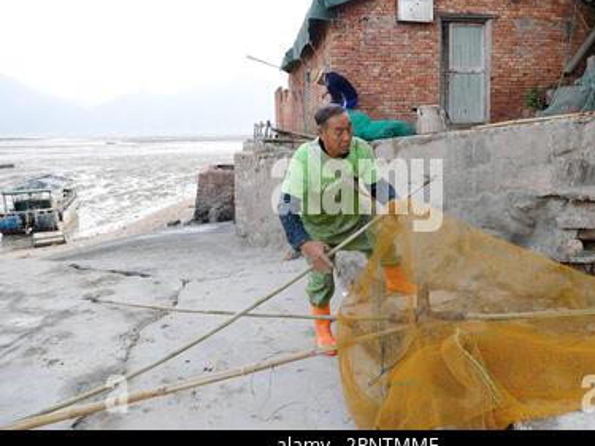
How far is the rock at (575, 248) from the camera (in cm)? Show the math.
Opposite edges: (563, 248), (584, 248)
Actual size ≈ 15.6 cm
Size in pixels = 584 − 563 = 21 px
Focal length ≈ 500 px
Distance = focal length × actual size ÷ size in pixels = 500 × 15.6 ÷ 21 = 371.4 cm
